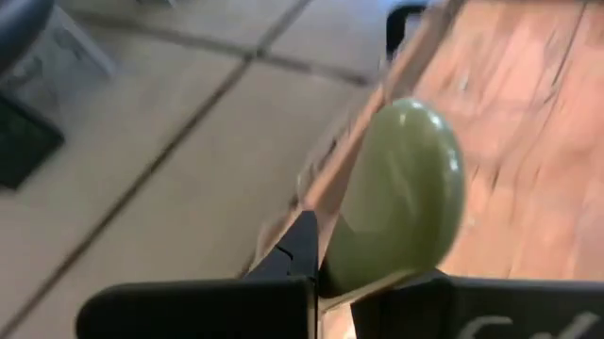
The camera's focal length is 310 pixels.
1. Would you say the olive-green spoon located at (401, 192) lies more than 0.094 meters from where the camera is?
no
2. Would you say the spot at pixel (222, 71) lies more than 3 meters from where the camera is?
no
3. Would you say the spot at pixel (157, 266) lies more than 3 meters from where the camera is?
no
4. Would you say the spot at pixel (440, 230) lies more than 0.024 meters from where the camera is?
yes
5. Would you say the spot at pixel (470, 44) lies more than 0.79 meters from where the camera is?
no
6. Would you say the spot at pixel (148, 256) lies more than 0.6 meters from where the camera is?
yes
